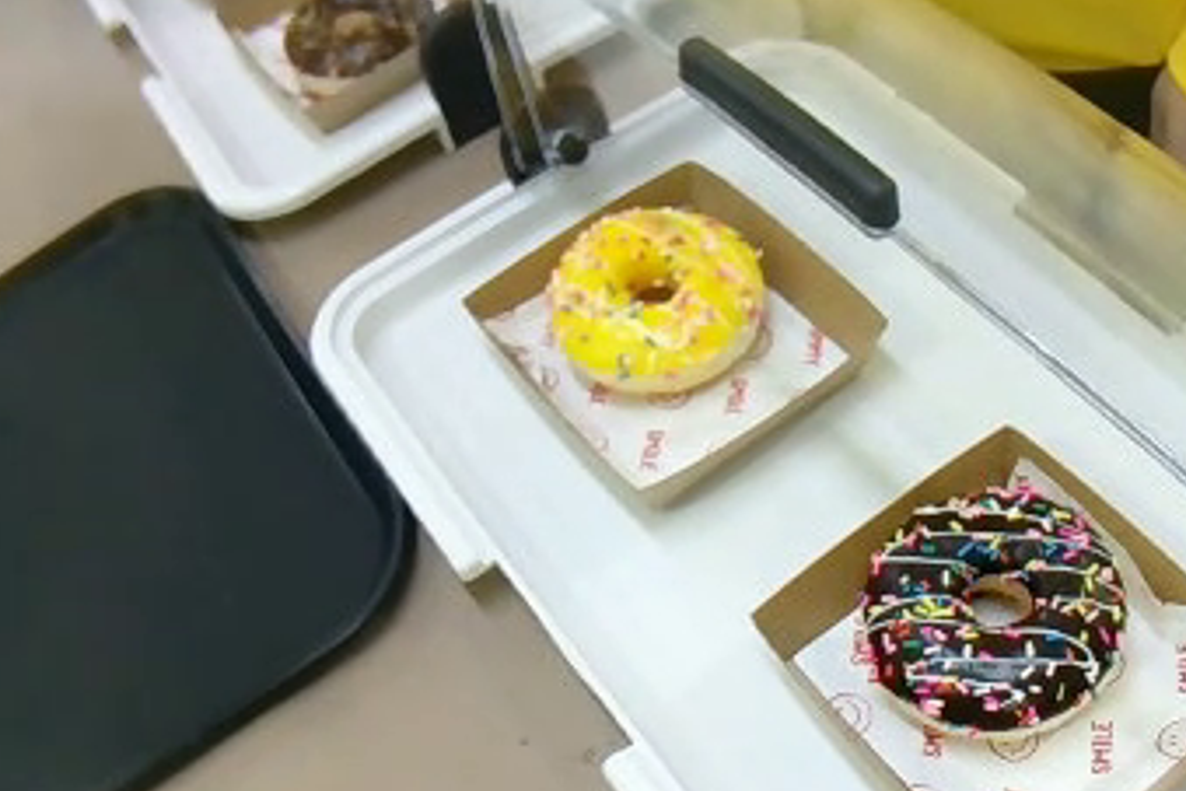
1. How much is the width of the donut located at (967, 673)?
[1] 9 cm [2] 16 cm [3] 28 cm
1
2. What's the 3D distance the black tray located at (120, 523) to the donut located at (967, 673)?
[1] 152 cm [2] 77 cm [3] 20 cm [4] 39 cm
4
